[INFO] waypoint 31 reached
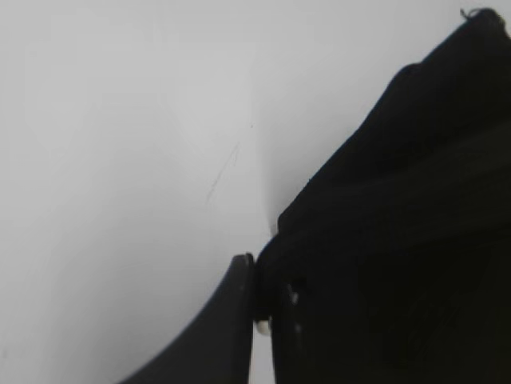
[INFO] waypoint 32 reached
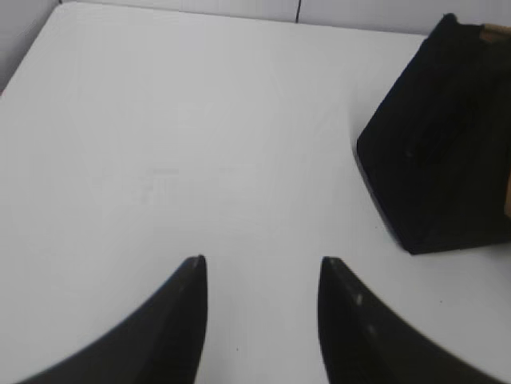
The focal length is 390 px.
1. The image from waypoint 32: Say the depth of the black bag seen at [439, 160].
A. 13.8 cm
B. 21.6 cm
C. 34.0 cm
C.
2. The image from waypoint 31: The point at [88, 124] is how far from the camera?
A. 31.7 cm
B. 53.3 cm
A.
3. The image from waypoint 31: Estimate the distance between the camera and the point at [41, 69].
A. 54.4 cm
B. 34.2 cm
B.
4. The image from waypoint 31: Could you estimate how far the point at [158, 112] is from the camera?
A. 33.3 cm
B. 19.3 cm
A.
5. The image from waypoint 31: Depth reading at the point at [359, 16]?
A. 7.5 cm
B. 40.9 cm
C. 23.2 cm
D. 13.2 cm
B.
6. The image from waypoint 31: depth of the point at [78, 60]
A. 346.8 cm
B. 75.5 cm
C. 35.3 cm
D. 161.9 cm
C.
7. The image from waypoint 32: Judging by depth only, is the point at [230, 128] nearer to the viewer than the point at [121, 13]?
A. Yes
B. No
A.
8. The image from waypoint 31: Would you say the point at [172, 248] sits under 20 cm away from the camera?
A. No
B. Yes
A.
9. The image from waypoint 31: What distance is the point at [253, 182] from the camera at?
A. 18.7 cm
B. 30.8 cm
B.
